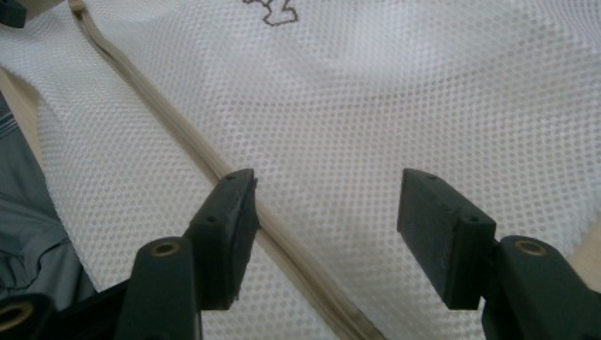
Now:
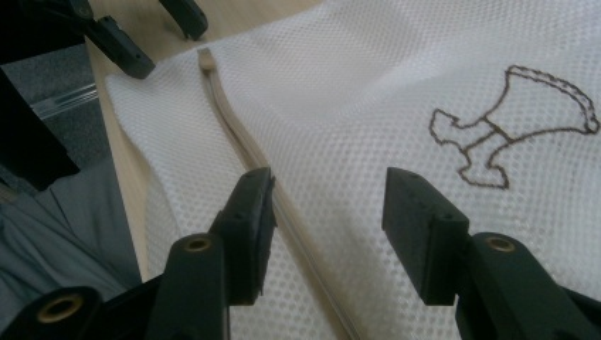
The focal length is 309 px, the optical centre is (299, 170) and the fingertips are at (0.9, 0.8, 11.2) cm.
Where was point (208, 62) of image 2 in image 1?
[77, 3]
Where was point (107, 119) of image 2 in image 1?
out of view
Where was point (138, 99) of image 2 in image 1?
[17, 45]
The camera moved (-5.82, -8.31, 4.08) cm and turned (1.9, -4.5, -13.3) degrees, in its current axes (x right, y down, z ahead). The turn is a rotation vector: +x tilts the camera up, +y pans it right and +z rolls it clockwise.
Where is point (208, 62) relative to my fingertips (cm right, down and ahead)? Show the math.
In image 1: (77, 3)
Lens distortion: small
With the camera's turn undone = (77, 3) rotated by (-1.9, 4.5, 13.3) degrees = (155, -17)
Shift in y = -17 - 62 = -79 px
Pixels from centre = -17 - 170 = -187 px
Depth = (focal length * move down - pixels from centre * move ahead) / shift = (309 * (-8.31) - (-187) * 4.08) / (-79) = (-2567.79 - (-762.96)) / (-79) = -1804.83 / (-79) = 22.8 cm
Right of the camera = (x - centre x) * depth / focal length = (208 - 299) * 22.8 / 309 = -6.7 cm
Down from the camera = (y - centre y) * depth / focal length = (62 - 170) * 22.8 / 309 = -8.0 cm
Offset = (right, down, depth) - fingertips = (-6.7, -8.0, 22.8) - (0.9, 0.8, 11.2) = (-7.6, -8.8, 11.6) cm
Is that point where the fingertips would close? no
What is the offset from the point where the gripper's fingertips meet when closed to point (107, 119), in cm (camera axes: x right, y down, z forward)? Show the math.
In image 1: out of view, so can't triangulate
Depth by eye ≈ 22.1 cm
Right of the camera ≈ -13.9 cm
Down from the camera ≈ -3.7 cm
Offset = (right, down, depth) - fingertips = (-13.9, -3.7, 22.1) - (0.9, 0.8, 11.2) = (-14.8, -4.5, 10.9) cm
Is that point where the fingertips would close? no
